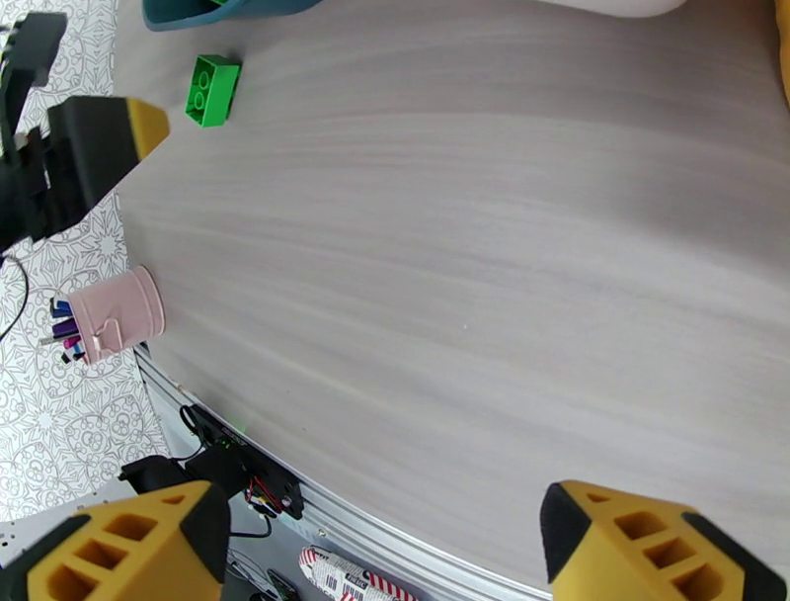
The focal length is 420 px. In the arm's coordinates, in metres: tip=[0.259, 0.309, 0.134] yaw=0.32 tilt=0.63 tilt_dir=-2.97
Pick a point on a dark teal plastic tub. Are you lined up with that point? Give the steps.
Dark teal plastic tub: at (163, 15)
Where the gripper would land if lowered vertically: (551, 328)
Error right in the picture ~ -0.231 m
Error up in the picture ~ 0.188 m
Picture right, in the arm's axes = (cos(yaw), sin(yaw)) = (cos(0.32), sin(0.32)) = (0.949, 0.315)
Picture up, in the arm's axes = (-sin(yaw), cos(yaw)) = (-0.315, 0.949)
Move = error right * picture right + error up * picture up = -0.231 * (0.949, 0.315) + 0.188 * (-0.315, 0.949) = (-0.278, 0.106) m
Target = tip + move = (0.259, 0.309) + (-0.278, 0.106) = (-0.019, 0.415) m
Length of the move = sqrt((-0.278)**2 + 0.106**2) = 0.298 m
Lined up (within 0.02 m)? 0.298 >= 0.02, so no
